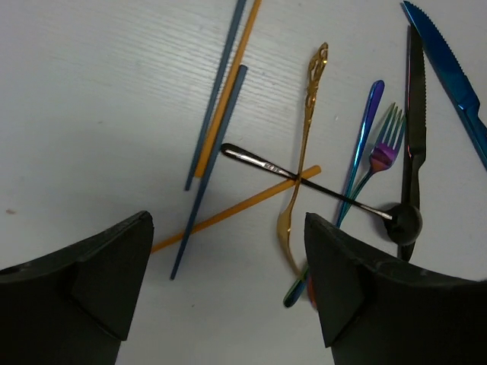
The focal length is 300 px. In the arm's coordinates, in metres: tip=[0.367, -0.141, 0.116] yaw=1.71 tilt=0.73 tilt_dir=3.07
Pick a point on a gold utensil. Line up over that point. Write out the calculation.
Gold utensil: at (318, 60)
Spot straight below the gripper: (209, 183)
Offset right in the picture ≈ 0.087 m
Offset up in the picture ≈ 0.099 m
Picture right, in the arm's axes = (cos(yaw), sin(yaw)) = (cos(1.71), sin(1.71)) = (-0.139, 0.990)
Picture up, in the arm's axes = (-sin(yaw), cos(yaw)) = (-0.990, -0.139)
Move = offset right × picture right + offset up × picture up = 0.087 × (-0.139, 0.990) + 0.099 × (-0.990, -0.139) = (-0.110, 0.072) m
New position = tip + move = (0.367, -0.141) + (-0.110, 0.072) = (0.257, -0.069) m
Distance to move = √((-0.110)² + 0.072²) = 0.131 m
Lined up before moving (within 0.02 m)? 0.131 ≥ 0.02, so no
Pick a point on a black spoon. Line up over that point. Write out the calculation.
Black spoon: at (403, 220)
Spot straight below the gripper: (209, 183)
Offset right in the picture ≈ 0.175 m
Offset up in the picture ≈ -0.037 m
Picture right, in the arm's axes = (cos(yaw), sin(yaw)) = (cos(1.71), sin(1.71)) = (-0.139, 0.990)
Picture up, in the arm's axes = (-sin(yaw), cos(yaw)) = (-0.990, -0.139)
Move = offset right × picture right + offset up × picture up = 0.175 × (-0.139, 0.990) + (-0.037) × (-0.990, -0.139) = (0.012, 0.178) m
New position = tip + move = (0.367, -0.141) + (0.012, 0.178) = (0.379, 0.037) m
Distance to move = √(0.012² + 0.178²) = 0.178 m
Lined up before moving (within 0.02 m)? 0.178 ≥ 0.02, so no
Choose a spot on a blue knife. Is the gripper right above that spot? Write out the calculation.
Blue knife: at (455, 83)
Spot straight below the gripper: (209, 183)
Offset right in the picture ≈ 0.219 m
Offset up in the picture ≈ 0.086 m
Picture right, in the arm's axes = (cos(yaw), sin(yaw)) = (cos(1.71), sin(1.71)) = (-0.139, 0.990)
Picture up, in the arm's axes = (-sin(yaw), cos(yaw)) = (-0.990, -0.139)
Move = offset right × picture right + offset up × picture up = 0.219 × (-0.139, 0.990) + 0.086 × (-0.990, -0.139) = (-0.116, 0.205) m
New position = tip + move = (0.367, -0.141) + (-0.116, 0.205) = (0.251, 0.064) m
Distance to move = √((-0.116)² + 0.205²) = 0.236 m
Lined up (within 0.02 m)? 0.236 ≥ 0.02, so no
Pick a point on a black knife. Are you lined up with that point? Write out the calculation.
Black knife: at (415, 151)
Spot straight below the gripper: (209, 183)
Offset right in the picture ≈ 0.187 m
Offset up in the picture ≈ 0.025 m
Picture right, in the arm's axes = (cos(yaw), sin(yaw)) = (cos(1.71), sin(1.71)) = (-0.139, 0.990)
Picture up, in the arm's axes = (-sin(yaw), cos(yaw)) = (-0.990, -0.139)
Move = offset right × picture right + offset up × picture up = 0.187 × (-0.139, 0.990) + 0.025 × (-0.990, -0.139) = (-0.051, 0.182) m
New position = tip + move = (0.367, -0.141) + (-0.051, 0.182) = (0.316, 0.041) m
Distance to move = √((-0.051)² + 0.182²) = 0.189 m
Lined up (within 0.02 m)? 0.189 ≥ 0.02, so no
